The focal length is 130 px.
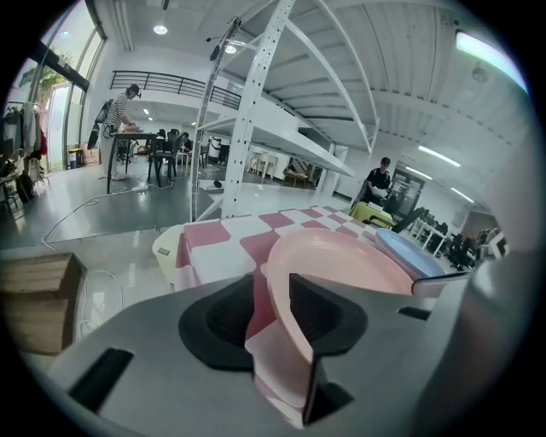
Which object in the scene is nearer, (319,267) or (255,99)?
(319,267)

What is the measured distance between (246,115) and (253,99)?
54mm

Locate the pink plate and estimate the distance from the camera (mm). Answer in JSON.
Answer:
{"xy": [341, 255], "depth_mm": 182}

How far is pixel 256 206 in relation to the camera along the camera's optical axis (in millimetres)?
620

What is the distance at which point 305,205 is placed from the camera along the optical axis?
968 mm

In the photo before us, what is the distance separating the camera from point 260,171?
13.981ft

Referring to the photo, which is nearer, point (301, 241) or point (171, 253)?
point (301, 241)

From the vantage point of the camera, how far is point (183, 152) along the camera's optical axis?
285.4 cm

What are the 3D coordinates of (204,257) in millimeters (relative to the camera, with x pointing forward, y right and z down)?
(156, -89, 57)

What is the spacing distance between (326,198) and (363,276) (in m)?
1.628

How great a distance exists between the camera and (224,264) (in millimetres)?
155

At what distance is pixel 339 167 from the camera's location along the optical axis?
2.806 feet

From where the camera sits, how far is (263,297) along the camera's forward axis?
0.125 metres

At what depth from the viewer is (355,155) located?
4.368 m

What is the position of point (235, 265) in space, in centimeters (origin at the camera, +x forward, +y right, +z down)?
(15.8, -4.7, 6.7)

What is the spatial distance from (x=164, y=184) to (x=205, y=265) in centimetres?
217.0

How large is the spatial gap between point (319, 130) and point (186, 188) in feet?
6.643

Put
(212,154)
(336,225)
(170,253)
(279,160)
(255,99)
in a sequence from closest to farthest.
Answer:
1. (255,99)
2. (336,225)
3. (170,253)
4. (279,160)
5. (212,154)
